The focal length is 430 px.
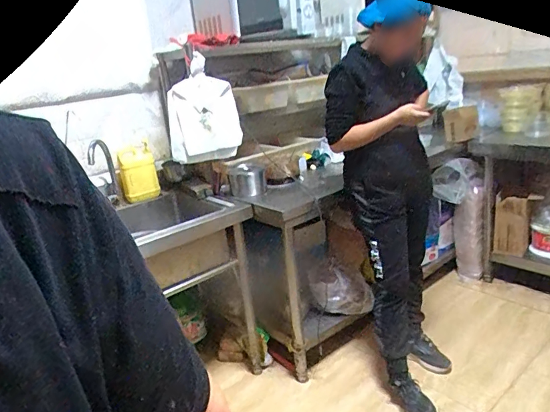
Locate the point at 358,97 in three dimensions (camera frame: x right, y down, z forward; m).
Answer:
(0.311, -0.403, 1.595)

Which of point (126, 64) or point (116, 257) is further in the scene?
point (126, 64)

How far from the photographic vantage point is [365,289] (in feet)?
6.441

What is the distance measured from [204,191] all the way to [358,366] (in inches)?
38.81

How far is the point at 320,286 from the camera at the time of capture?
192.6 centimetres

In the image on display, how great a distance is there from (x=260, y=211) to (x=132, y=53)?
0.909 meters

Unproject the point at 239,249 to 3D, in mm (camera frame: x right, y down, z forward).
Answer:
(-140, 175, 1716)

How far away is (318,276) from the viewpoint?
1994 millimetres

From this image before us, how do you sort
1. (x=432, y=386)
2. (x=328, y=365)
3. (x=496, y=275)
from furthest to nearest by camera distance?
1. (x=496, y=275)
2. (x=328, y=365)
3. (x=432, y=386)

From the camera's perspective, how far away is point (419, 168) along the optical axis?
1676mm

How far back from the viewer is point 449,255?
251.5cm

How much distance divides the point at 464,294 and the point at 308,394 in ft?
3.484

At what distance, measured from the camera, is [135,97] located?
6.259ft

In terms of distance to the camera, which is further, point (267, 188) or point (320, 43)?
point (320, 43)

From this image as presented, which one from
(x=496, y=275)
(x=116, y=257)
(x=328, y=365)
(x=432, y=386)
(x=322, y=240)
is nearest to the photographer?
(x=116, y=257)

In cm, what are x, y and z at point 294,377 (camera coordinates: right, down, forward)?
(8.3, 74.8, 187.7)

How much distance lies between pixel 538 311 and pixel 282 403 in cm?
132.9

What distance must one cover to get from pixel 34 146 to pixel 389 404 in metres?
1.738

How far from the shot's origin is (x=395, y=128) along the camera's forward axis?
5.118ft

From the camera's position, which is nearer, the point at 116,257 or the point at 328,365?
the point at 116,257

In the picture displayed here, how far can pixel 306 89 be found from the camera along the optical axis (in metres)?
2.000

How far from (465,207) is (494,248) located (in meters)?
0.261

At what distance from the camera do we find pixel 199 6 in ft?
5.986
